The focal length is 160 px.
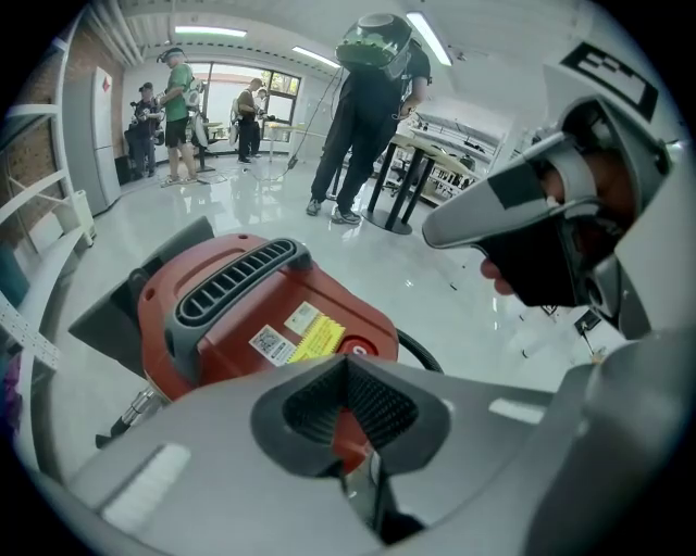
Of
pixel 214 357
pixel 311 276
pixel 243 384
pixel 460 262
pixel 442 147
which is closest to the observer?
pixel 243 384

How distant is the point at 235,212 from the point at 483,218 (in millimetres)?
1365

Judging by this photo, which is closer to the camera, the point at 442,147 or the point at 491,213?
the point at 491,213

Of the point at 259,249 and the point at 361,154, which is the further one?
the point at 361,154

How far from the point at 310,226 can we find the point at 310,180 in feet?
4.723

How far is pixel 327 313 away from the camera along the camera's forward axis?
0.151 meters

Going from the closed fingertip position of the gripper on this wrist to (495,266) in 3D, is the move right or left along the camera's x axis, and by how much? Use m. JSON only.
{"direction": "right", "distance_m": 0.097}

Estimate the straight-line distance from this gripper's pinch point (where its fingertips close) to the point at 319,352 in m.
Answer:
0.035

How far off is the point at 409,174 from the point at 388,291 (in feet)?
3.041

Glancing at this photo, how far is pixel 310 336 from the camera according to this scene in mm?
132

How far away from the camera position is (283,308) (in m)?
0.136

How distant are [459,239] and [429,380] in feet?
0.258

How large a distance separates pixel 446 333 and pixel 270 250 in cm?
82.1

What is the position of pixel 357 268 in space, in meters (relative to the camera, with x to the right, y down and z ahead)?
(0.061, -0.061, 0.860)

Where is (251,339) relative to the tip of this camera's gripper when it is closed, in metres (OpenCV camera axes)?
(-0.079, -0.009, 0.000)

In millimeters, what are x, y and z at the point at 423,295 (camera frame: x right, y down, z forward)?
(423, 85, 839)

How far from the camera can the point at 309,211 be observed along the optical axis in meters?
1.179

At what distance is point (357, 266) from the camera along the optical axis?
87.3 cm

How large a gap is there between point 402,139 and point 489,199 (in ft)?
3.794

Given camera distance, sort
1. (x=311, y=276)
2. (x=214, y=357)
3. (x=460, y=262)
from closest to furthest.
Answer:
(x=214, y=357)
(x=311, y=276)
(x=460, y=262)

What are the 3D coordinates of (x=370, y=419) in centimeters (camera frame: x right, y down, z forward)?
(1.4, 8.0, 7.7)

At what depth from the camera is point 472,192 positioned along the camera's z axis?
6.9 cm

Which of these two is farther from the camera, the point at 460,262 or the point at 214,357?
the point at 460,262

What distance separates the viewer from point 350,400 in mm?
96

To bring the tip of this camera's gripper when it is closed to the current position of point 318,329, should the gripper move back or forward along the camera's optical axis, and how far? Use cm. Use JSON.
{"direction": "forward", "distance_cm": 2.8}

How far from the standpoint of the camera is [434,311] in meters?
0.773

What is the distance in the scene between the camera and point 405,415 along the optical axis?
0.192 ft
